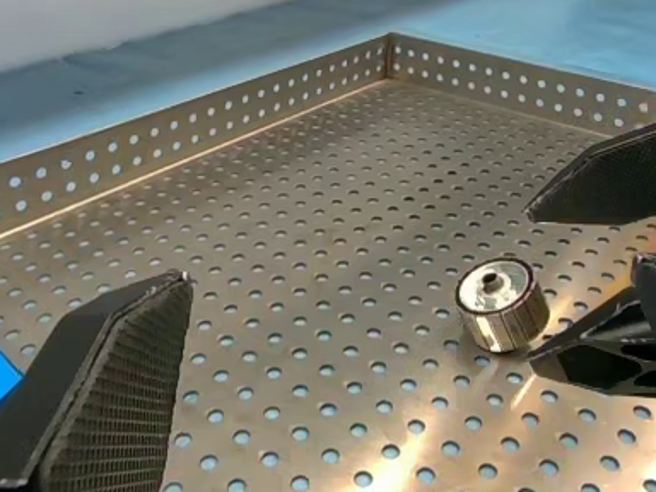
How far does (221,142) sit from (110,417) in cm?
39.2

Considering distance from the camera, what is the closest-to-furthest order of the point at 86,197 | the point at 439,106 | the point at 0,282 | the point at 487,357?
the point at 487,357
the point at 0,282
the point at 86,197
the point at 439,106

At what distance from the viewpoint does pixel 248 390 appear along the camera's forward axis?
10.66 inches

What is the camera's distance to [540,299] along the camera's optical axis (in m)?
0.279

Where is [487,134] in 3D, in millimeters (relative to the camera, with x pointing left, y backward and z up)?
(-109, -457, 77)

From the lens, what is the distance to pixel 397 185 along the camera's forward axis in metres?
0.397

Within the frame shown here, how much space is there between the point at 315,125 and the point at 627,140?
0.295 m

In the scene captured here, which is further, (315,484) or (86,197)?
(86,197)

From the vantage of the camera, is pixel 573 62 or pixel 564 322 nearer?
pixel 564 322

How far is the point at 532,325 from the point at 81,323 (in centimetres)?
22.4

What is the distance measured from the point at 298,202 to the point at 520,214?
0.405 feet

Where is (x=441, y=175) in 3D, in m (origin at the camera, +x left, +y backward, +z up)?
(-0.069, -0.408, 0.043)

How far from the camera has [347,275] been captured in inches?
12.91

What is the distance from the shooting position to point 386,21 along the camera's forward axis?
0.703 meters

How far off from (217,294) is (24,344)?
0.084 m

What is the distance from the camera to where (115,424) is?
7.8cm

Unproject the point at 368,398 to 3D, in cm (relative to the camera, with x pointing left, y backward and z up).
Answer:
(-1.5, -26.3, -5.8)

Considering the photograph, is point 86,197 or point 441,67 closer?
point 86,197

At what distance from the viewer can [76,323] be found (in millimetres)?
82

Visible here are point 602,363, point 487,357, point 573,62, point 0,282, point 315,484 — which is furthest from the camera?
point 573,62

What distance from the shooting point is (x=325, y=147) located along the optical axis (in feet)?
1.460

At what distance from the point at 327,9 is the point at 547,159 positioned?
407mm

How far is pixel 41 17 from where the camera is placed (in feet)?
1.928
